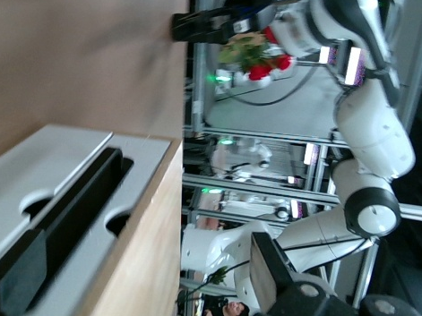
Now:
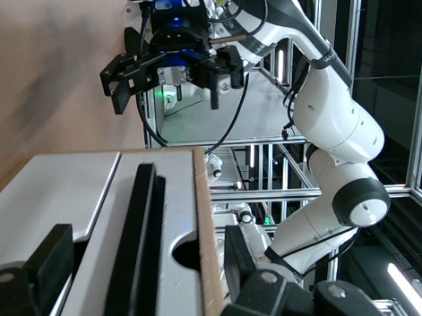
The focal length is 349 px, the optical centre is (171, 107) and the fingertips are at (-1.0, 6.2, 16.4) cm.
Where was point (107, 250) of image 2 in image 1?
[52, 207]
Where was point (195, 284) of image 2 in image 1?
[110, 245]
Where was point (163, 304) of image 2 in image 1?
[79, 254]
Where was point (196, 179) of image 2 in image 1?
[159, 166]
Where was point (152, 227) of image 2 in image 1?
[101, 198]
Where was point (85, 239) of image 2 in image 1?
[50, 197]
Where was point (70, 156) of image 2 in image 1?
[73, 129]
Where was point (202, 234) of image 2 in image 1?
[136, 211]
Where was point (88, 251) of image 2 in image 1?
[46, 206]
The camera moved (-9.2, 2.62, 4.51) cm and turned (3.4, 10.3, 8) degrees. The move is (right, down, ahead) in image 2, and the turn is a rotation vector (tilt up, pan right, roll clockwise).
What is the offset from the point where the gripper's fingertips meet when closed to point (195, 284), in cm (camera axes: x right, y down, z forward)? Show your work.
Same point in image 1: (110, 245)
Lens distortion: small
With the camera's turn undone = (110, 245) rotated by (-3.4, -10.3, -8) degrees = (63, 289)
Parallax in x = 63 - 195 = -132 px
Pixels from centre = 63 - 171 = -108 px
Depth = (focal length · move right - pixels from centre · move ahead) / parallax = (349 · (-9.2) - (-108) · 4.51) / (-132) = (-3210.8 - (-487.08)) / (-132) = -2723.72 / (-132) = 20.6 cm
Right of the camera ≈ 1.5 cm
Down from the camera ≈ 10.6 cm
Offset = (right, down, depth) - fingertips = (1.5, 10.6, 20.6) - (-1.0, 6.2, 16.4) = (2.5, 4.4, 4.2) cm
Would the fingertips close on that exact spot? no
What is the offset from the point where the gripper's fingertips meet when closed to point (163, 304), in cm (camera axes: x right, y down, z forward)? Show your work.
Same point in image 1: (79, 254)
Lens distortion: small
With the camera's turn undone = (79, 254) rotated by (-3.4, -10.3, -8) degrees = (30, 306)
Parallax in x = 30 - 163 = -133 px
Pixels from centre = 30 - 171 = -141 px
Depth = (focal length · move right - pixels from centre · move ahead) / parallax = (349 · (-9.2) - (-141) · 4.51) / (-133) = (-3210.8 - (-635.91)) / (-133) = -2574.89 / (-133) = 19.4 cm
Right of the camera ≈ -0.4 cm
Down from the camera ≈ 11.2 cm
Offset = (right, down, depth) - fingertips = (-0.4, 11.2, 19.4) - (-1.0, 6.2, 16.4) = (0.6, 5.0, 3.0) cm
Would the fingertips close on that exact spot? no
